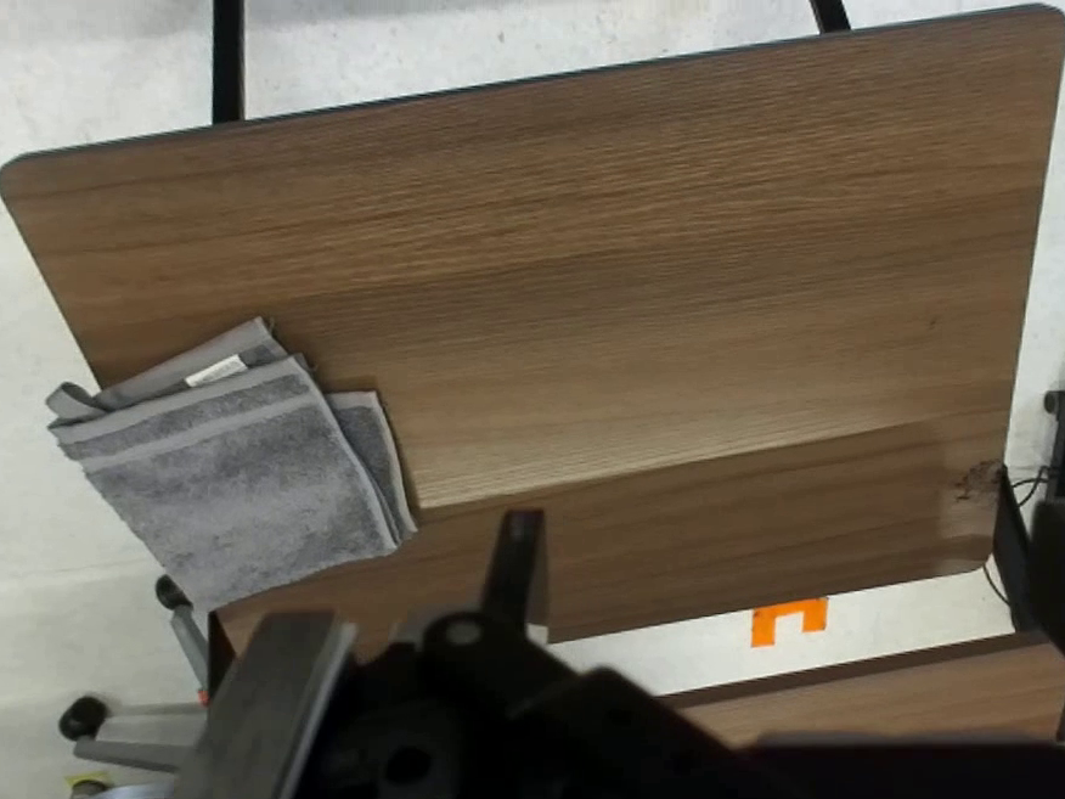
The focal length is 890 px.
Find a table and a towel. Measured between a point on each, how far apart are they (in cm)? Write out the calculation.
Table: pixel (618, 266), depth: about 55.0 cm
Towel: pixel (240, 476), depth: about 57.9 cm
Difference in the image plane: about 27.8 cm
Depth difference = 57.9 - 55.0 = 2.9 cm
Distance = sqrt(difference in the image plane^2 + depth difference^2) = sqrt(27.8^2 + 2.9^2) = 28.0 cm
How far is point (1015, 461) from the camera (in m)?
1.39
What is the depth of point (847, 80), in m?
0.50
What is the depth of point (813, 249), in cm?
55.9
